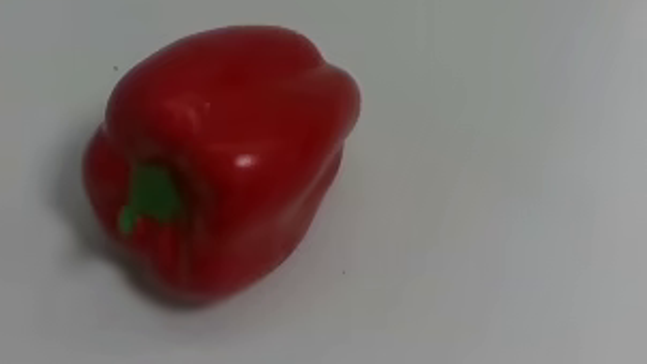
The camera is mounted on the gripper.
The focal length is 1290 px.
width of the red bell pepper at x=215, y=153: 7.2 cm
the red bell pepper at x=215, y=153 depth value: 36.7 cm
